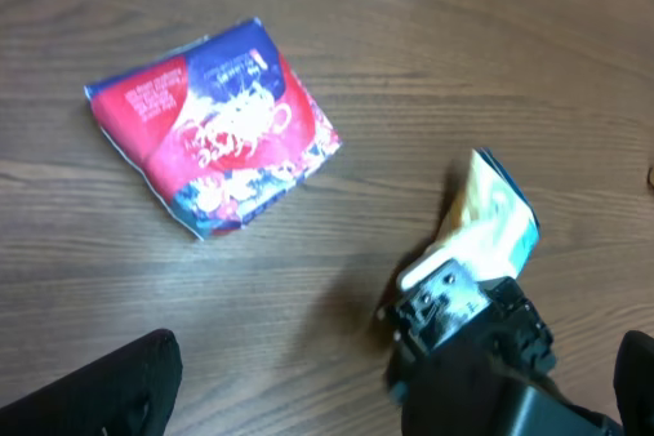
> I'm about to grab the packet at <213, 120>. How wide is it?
around 12.7 centimeters
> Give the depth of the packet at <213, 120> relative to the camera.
around 28.2 centimeters
